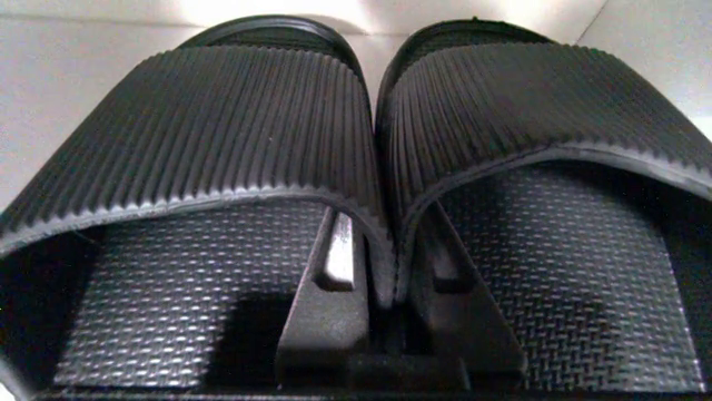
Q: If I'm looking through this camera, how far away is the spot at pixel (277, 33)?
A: ~15.0 centimetres
